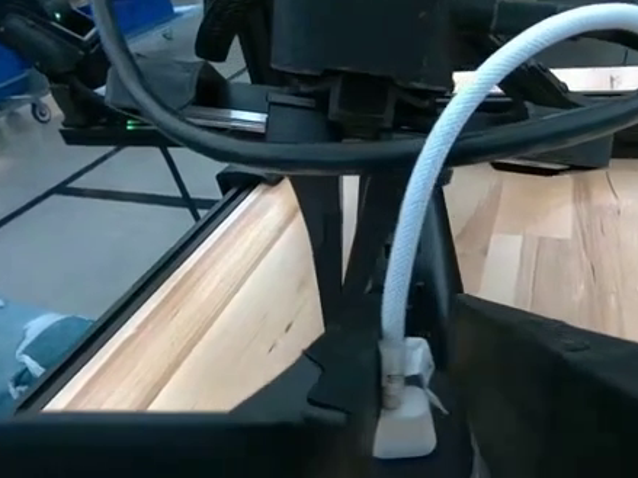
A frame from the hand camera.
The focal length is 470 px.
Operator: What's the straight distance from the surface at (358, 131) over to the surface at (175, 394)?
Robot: approx. 12.9 cm
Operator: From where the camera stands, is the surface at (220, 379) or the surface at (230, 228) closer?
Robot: the surface at (220, 379)
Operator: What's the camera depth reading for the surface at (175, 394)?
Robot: approx. 19.9 cm
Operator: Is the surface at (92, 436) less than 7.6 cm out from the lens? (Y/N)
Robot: Y
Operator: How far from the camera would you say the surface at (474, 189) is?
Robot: approx. 26.0 cm
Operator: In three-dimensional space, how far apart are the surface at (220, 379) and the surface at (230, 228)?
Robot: approx. 10.4 cm
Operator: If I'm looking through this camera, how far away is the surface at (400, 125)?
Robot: approx. 15.5 cm
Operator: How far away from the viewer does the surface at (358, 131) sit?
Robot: approx. 15.2 cm
